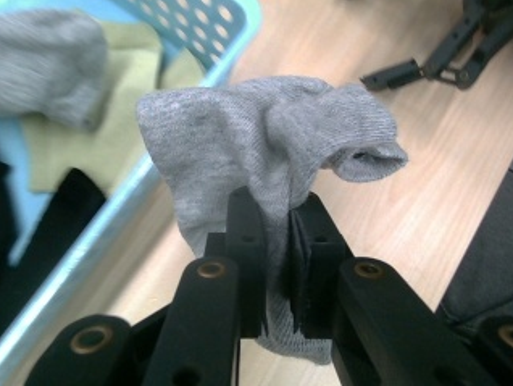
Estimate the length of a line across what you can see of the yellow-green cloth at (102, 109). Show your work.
Real size ≈ 13.2 cm
Endpoints: (38, 191), (159, 40)
Apparent size = √((159 - 38)² + (191 - 40)²) = 193 px
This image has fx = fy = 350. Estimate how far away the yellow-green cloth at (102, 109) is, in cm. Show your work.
Distance from the camera = focal length · real size / apparent size = 350 · 13.2 / 193 = 23.9 cm
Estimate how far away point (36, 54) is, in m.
0.184
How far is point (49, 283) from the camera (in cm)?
15.1
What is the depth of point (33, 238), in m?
0.217
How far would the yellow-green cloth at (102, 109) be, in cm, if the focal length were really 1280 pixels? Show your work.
Distance from the camera = focal length · real size / apparent size = 1280 · 13.2 / 193 = 87.5 cm
